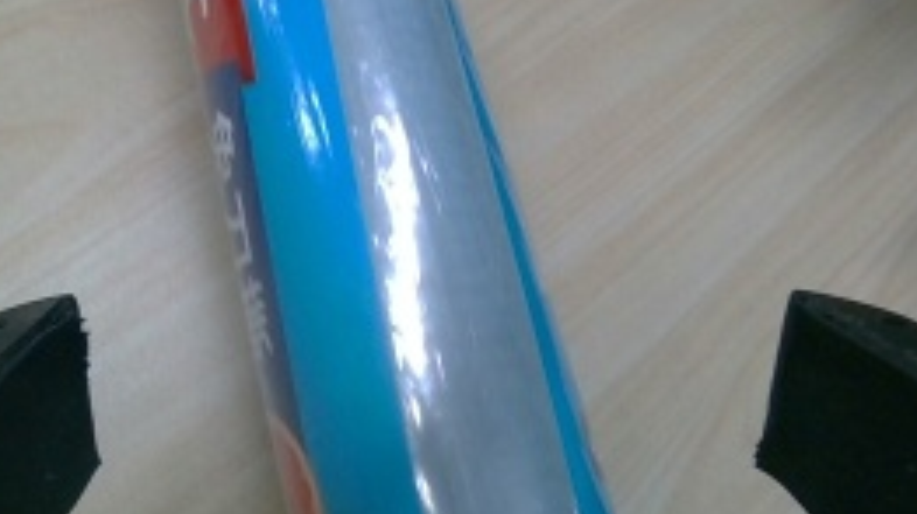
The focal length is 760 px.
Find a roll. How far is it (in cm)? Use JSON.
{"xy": [383, 291], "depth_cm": 12.7}
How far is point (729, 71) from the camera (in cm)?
24.1
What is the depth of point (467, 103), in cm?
14.5
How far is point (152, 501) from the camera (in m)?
0.16
